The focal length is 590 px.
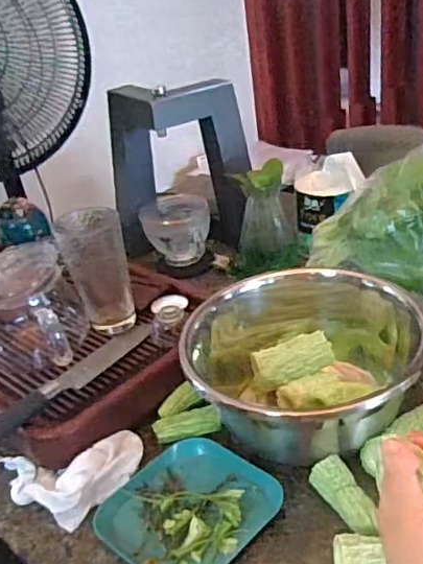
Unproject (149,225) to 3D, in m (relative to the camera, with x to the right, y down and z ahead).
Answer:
(-0.092, -0.086, 0.970)

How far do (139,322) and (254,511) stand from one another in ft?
1.007

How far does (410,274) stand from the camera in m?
0.690

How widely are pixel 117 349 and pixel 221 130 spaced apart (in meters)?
0.408

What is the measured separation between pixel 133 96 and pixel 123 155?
9.5cm

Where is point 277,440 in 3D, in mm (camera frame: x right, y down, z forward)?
(66, 158, 572)

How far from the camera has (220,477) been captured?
59.0 cm

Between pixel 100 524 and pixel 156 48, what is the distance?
5.015 feet

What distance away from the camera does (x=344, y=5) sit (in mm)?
1810

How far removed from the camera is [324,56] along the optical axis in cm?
190.9

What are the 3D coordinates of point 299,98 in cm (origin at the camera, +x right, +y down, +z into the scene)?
(30.3, -60.7, 201.7)

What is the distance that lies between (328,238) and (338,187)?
14.2 centimetres

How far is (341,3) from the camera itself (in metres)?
1.811

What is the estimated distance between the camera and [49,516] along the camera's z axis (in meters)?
0.581

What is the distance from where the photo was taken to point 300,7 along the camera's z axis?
1871 millimetres

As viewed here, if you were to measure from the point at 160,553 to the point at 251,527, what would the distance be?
0.084 m

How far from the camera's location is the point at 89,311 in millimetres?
741

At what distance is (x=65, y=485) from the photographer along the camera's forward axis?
0.581 metres
